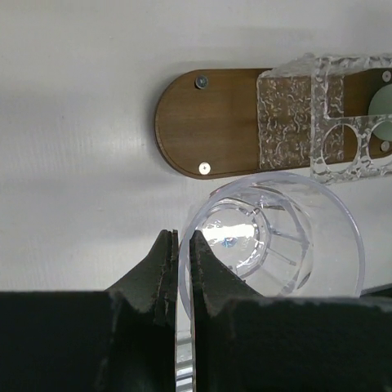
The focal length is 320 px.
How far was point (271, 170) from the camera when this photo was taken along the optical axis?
0.328 metres

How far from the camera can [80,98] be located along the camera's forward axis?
28.2 cm

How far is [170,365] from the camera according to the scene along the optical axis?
6.4 centimetres

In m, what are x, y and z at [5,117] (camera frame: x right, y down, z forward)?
(-0.162, -0.066, 0.265)

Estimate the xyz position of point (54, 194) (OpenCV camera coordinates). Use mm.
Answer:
(-130, -1, 288)

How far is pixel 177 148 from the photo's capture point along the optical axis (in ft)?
0.960

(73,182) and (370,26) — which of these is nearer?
(73,182)

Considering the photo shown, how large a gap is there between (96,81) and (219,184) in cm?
15.5

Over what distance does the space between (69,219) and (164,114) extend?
0.131m

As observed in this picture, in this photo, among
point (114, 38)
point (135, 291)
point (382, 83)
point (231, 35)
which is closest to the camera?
point (135, 291)

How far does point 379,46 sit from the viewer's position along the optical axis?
0.378 m

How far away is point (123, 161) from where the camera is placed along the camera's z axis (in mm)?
303

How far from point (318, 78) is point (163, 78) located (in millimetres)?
141

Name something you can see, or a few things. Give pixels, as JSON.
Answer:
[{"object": "glass wall", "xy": [275, 237]}]

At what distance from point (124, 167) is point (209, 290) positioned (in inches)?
9.53

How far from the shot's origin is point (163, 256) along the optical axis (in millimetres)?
106

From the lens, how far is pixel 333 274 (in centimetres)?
17.0

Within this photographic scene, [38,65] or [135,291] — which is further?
[38,65]
